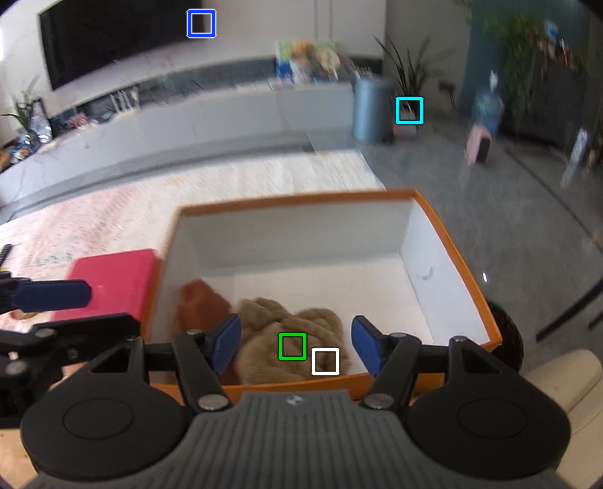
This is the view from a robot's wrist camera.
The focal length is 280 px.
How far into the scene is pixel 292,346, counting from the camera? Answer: 24.3 centimetres from the camera.
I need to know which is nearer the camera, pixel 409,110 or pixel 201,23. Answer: The closer one is pixel 201,23.
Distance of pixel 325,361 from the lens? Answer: I'd say 25.0 centimetres.
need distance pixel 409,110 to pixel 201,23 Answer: They're about 138.3 centimetres apart.
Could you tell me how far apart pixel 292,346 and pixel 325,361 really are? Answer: About 3.6 centimetres apart.
